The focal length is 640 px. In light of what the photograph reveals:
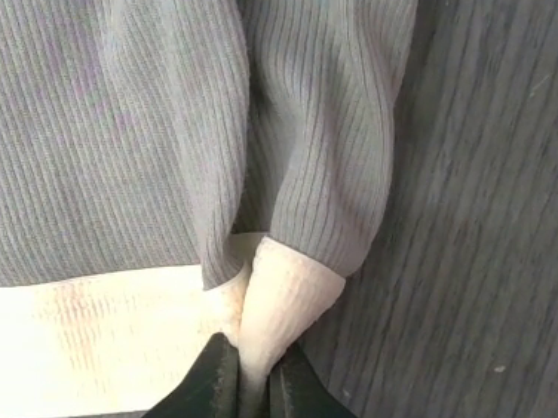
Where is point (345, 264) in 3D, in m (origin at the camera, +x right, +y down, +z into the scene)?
(0.013, 0.011, 0.130)

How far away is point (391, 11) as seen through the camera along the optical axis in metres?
0.13

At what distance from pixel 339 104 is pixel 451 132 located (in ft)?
0.09

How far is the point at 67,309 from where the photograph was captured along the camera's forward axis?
0.493ft

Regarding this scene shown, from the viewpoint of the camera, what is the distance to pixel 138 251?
0.484ft

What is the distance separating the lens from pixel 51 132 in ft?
0.47

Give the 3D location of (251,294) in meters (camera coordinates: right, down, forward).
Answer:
(-0.006, 0.017, 0.129)

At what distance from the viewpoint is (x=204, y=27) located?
13.1 centimetres

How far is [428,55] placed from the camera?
0.14 m

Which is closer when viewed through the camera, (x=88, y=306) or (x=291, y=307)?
(x=291, y=307)

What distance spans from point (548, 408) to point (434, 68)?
8.0 centimetres

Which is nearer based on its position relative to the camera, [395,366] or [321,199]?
[321,199]

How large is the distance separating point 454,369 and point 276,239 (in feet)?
0.18

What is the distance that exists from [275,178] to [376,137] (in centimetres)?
2.2

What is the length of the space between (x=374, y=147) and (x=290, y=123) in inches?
0.69

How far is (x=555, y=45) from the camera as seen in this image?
0.433 feet

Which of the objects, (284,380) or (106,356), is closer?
(284,380)

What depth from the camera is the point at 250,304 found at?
12.8 centimetres

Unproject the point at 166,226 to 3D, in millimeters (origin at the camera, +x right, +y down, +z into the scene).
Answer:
(-25, 4, 146)

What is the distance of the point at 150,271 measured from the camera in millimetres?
149

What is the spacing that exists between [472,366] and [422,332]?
0.01 metres
